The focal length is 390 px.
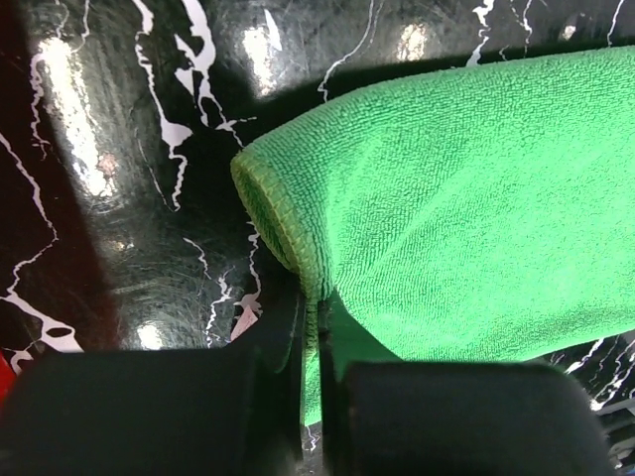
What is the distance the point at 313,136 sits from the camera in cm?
10.6

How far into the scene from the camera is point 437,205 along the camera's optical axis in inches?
5.25

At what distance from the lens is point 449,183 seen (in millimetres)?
128

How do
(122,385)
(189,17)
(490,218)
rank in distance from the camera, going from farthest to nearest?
(490,218) → (189,17) → (122,385)

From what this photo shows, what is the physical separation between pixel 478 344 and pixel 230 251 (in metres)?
0.125

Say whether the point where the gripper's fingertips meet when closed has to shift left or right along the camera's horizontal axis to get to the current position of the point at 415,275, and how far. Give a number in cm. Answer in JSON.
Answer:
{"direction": "right", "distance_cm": 3.9}

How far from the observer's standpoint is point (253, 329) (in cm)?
9.4

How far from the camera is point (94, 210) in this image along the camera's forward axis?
115mm

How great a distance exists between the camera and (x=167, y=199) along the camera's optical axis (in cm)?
12.0

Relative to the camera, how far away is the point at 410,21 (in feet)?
0.374

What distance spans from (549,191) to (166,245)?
0.143 m

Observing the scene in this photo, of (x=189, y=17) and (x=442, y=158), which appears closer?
(x=189, y=17)

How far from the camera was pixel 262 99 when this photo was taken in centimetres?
11.3

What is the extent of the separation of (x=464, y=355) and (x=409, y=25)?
0.144m

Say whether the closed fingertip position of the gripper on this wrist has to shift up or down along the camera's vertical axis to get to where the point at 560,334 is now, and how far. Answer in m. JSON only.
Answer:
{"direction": "down", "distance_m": 0.028}

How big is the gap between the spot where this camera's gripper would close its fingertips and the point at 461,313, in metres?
0.069

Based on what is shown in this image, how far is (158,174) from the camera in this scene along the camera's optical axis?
0.379 ft

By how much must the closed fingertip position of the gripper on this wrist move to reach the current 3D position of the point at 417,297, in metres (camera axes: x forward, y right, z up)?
(0.008, 0.042, -0.004)

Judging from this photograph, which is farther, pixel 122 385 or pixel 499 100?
pixel 499 100

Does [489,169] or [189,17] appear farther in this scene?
[489,169]

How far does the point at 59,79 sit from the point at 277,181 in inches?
2.36

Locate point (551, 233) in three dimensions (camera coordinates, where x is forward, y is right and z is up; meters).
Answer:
(0.163, 0.099, 0.003)

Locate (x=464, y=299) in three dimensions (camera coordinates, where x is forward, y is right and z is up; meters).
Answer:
(0.167, 0.063, -0.025)

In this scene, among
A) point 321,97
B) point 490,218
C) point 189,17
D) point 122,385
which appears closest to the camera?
point 122,385

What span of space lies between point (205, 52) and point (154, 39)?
0.042ft

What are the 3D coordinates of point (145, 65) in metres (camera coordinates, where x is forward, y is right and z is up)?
(0.100, -0.045, 0.046)

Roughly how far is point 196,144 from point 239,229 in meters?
0.033
